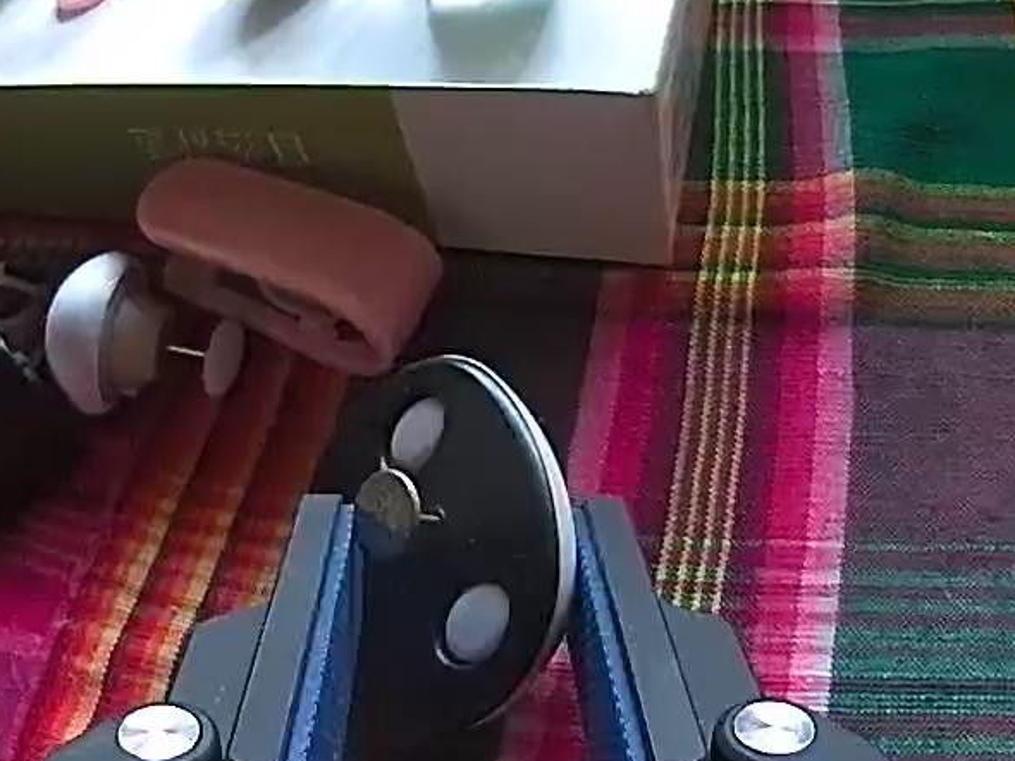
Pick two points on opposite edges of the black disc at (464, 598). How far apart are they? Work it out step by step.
Actual size: about 4.4 cm
Edges: (459, 357), (468, 730)
Size in the image = sqrt((468 - 459)^2 + (730 - 357)^2) = 373 px
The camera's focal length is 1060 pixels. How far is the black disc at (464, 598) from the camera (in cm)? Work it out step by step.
Distance from the camera = focal length * actual size / size in the image = 1060 * 4.4 / 373 = 12.5 cm
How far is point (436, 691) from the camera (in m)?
0.12
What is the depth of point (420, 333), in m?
0.17
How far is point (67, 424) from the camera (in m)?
0.16
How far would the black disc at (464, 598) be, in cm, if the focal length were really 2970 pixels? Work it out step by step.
Distance from the camera = focal length * actual size / size in the image = 2970 * 4.4 / 373 = 35.0 cm
